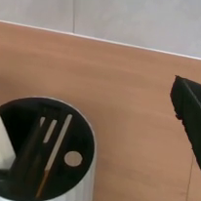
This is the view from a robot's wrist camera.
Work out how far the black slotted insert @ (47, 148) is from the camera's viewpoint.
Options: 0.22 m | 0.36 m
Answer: 0.36 m
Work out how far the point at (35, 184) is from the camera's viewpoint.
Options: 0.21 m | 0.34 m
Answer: 0.34 m
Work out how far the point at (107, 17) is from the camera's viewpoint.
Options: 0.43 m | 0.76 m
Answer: 0.76 m
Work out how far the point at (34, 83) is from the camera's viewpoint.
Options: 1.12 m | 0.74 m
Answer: 0.74 m
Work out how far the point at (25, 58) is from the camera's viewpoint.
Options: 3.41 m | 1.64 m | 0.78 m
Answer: 0.78 m
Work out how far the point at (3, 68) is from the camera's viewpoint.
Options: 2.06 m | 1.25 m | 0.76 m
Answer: 0.76 m
